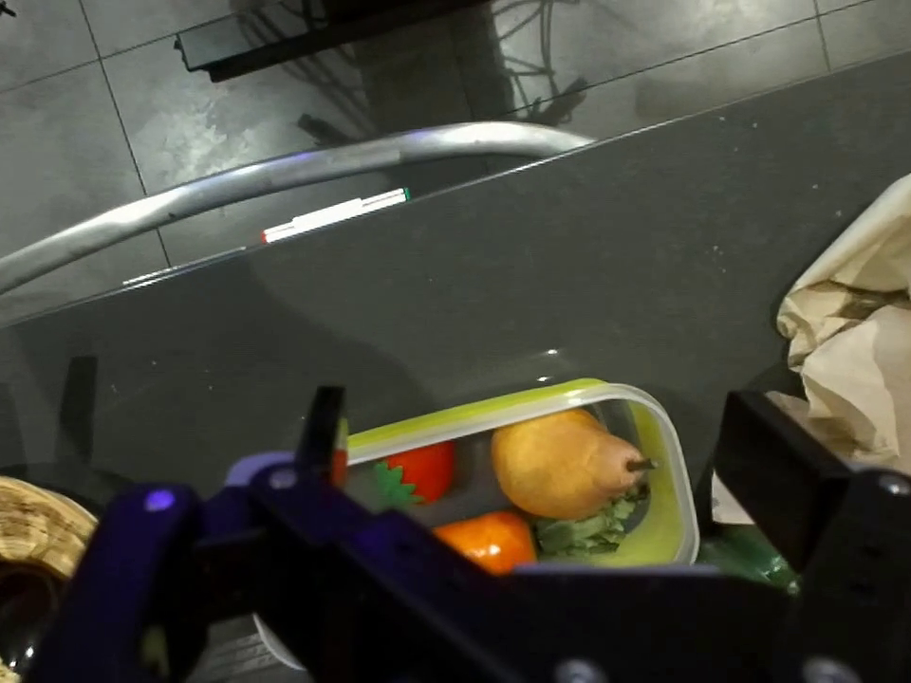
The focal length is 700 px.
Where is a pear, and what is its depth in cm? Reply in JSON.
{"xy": [562, 458], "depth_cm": 33.6}
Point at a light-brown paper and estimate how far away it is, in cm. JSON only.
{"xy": [907, 385], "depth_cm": 34.6}
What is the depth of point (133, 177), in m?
1.290
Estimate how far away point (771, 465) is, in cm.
13.8
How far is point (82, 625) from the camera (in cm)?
8.2
